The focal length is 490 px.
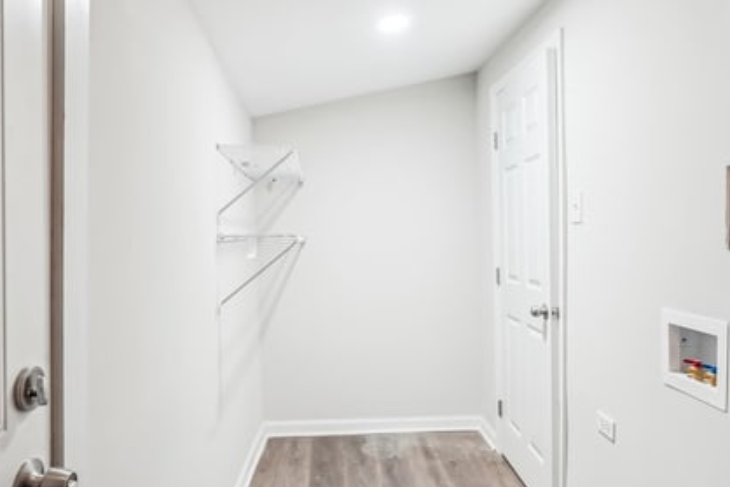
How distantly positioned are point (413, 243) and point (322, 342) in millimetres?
901

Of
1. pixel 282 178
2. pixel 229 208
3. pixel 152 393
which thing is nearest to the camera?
pixel 152 393

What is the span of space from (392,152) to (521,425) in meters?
1.82

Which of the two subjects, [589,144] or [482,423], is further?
[482,423]

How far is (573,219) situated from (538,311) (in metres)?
0.49

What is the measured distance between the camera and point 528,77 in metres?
2.32

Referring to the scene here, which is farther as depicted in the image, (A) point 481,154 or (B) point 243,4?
(A) point 481,154

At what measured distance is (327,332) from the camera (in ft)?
10.8

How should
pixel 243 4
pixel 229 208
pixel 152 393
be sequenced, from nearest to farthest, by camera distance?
pixel 152 393, pixel 243 4, pixel 229 208

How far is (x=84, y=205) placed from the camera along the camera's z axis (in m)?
0.82

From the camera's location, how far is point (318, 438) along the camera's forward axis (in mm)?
3238

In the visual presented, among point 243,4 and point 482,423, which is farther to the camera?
point 482,423

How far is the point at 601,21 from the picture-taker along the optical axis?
1741 millimetres

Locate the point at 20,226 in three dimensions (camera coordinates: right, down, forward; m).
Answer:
(-0.47, -0.02, 0.67)

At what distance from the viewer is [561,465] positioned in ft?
6.96

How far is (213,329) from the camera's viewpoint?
81.3 inches

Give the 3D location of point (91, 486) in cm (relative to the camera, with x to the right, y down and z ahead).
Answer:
(-53, 47, 98)

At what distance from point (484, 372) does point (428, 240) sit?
95cm

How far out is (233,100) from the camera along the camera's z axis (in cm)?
253

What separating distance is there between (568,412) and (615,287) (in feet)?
2.18

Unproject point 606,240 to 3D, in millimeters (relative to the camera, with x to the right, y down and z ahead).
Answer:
(864, -14, 1747)

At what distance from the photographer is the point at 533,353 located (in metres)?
2.37

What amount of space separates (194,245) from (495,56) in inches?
81.5
